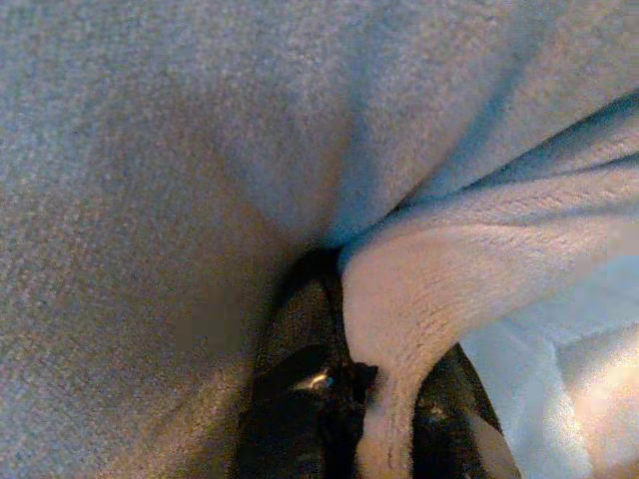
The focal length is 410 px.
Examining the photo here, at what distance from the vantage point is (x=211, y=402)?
0.248ft

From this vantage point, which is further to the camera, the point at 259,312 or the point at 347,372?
the point at 259,312

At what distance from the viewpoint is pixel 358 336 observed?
0.202ft

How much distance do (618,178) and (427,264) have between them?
0.112ft

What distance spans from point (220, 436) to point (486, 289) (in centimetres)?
5.4

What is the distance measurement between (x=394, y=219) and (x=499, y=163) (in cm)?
1.9

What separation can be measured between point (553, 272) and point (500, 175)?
18 millimetres

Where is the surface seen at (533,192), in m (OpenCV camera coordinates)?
(0.035, -0.007, 0.066)

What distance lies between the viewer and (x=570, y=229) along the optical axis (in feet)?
0.21

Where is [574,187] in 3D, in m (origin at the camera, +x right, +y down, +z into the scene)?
(0.042, -0.008, 0.065)

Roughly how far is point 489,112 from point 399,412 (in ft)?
0.15

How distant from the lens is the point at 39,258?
2.08 inches

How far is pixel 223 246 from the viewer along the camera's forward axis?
0.217 feet

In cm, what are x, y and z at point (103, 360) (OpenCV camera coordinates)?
(-3.4, 1.9, 6.2)

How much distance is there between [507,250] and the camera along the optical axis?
0.06 metres

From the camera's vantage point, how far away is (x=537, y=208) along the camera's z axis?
0.07 metres

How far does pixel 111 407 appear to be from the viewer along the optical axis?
0.07 m

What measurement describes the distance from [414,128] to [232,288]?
4.2 cm

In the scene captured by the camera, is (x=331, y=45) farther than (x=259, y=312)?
No

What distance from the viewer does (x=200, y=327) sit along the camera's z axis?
0.235ft
